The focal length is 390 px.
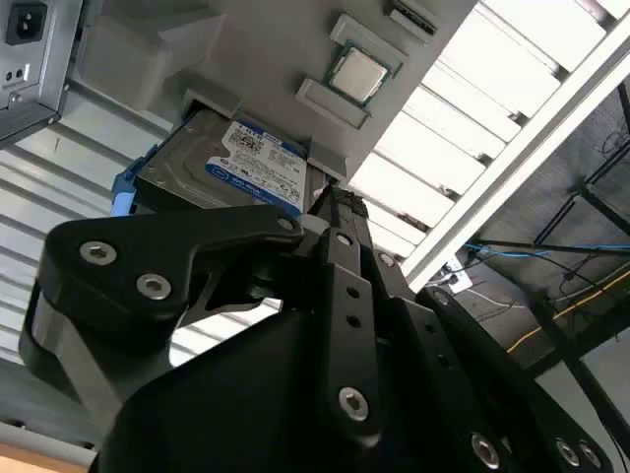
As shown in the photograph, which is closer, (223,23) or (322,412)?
(322,412)

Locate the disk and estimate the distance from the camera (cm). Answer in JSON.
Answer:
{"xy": [231, 163], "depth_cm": 22.4}

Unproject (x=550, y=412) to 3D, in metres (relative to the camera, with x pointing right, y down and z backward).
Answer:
(0.052, 0.039, -0.085)

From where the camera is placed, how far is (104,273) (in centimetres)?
7.0

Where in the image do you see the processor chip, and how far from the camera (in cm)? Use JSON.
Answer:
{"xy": [356, 74], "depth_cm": 27.7}

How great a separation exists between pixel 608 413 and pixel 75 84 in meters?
1.334

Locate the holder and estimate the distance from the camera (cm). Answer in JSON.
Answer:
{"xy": [267, 59], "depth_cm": 28.0}

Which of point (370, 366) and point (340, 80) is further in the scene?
point (340, 80)

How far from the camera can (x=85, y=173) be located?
0.342 metres

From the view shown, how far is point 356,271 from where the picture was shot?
109 mm

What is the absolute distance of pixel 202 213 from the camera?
99mm

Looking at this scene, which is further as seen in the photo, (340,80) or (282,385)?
(340,80)

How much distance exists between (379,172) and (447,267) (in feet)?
3.765

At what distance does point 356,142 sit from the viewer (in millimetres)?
313

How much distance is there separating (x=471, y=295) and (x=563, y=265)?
33.1cm

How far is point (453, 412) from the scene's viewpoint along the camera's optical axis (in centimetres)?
6.9

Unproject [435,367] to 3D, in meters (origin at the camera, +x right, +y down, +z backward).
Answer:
(0.025, 0.027, -0.079)

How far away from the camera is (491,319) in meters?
1.565

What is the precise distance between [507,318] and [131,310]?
1724mm

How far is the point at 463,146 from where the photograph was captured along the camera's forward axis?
323 millimetres
